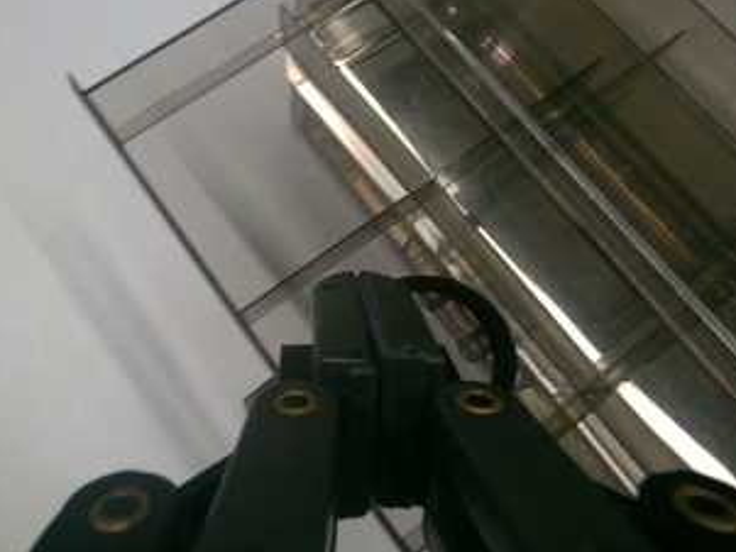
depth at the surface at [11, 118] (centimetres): 22.6
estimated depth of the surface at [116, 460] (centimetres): 19.1
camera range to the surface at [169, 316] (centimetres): 21.0
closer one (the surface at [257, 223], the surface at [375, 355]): surface at [375, 355]
